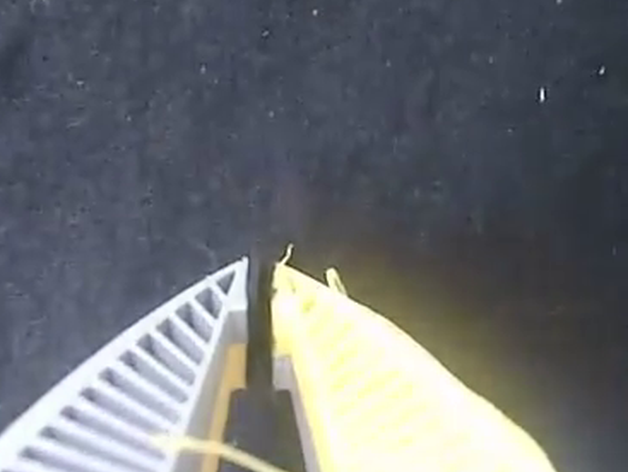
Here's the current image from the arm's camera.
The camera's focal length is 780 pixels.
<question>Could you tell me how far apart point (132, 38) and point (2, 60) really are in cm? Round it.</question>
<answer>2 cm</answer>
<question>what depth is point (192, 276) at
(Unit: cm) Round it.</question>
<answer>13 cm</answer>
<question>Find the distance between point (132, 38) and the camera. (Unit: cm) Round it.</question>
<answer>13 cm</answer>
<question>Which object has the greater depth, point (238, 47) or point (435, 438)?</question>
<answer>point (238, 47)</answer>
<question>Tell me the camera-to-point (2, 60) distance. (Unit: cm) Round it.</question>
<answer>13 cm</answer>
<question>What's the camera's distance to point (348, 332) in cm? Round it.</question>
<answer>11 cm</answer>
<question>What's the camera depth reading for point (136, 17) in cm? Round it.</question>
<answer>13 cm</answer>
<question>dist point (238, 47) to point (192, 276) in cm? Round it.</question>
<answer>4 cm</answer>
